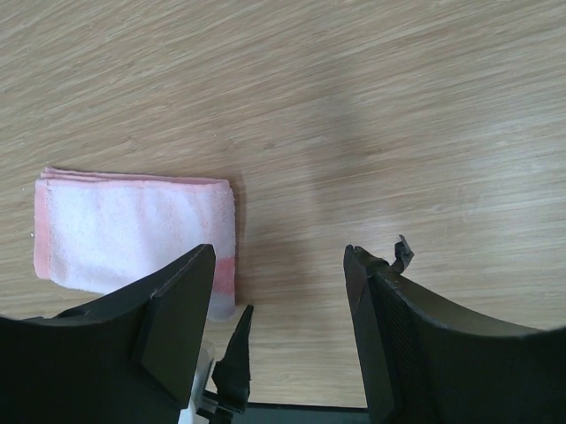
The depth of the spot at column 175, row 46 is 29.2 centimetres.
The distance from the camera to the spot at column 70, row 295 comes out to 40.6 centimetres.
The distance between the lens and the spot at column 138, row 106 is 31.8 centimetres.
